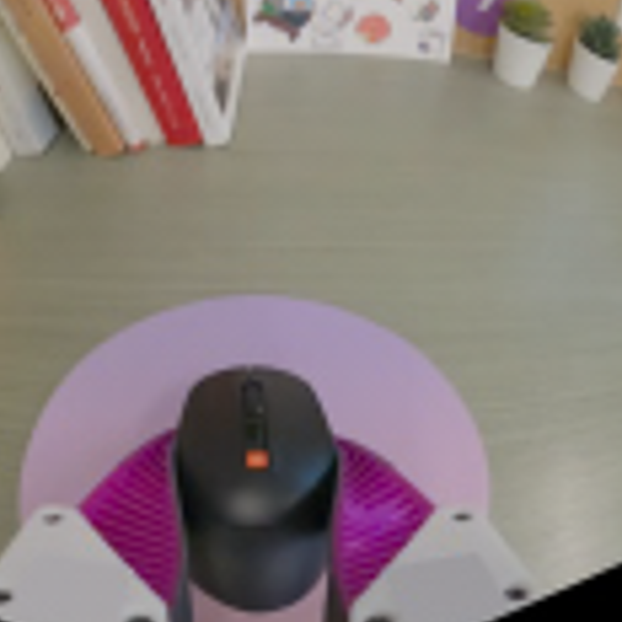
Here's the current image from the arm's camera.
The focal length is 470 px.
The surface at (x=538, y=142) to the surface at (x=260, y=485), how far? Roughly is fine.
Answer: Roughly 0.38 meters in a straight line.
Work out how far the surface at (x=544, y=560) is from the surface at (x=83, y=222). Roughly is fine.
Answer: Roughly 0.35 meters in a straight line.
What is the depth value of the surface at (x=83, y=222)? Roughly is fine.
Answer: The depth is 0.29 meters.
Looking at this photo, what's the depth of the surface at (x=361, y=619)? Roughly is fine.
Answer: 0.07 meters.
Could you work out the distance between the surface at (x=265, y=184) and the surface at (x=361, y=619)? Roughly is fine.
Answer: roughly 0.28 meters
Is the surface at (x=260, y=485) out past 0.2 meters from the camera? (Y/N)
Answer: N
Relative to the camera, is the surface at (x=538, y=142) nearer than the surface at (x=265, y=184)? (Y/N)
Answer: N
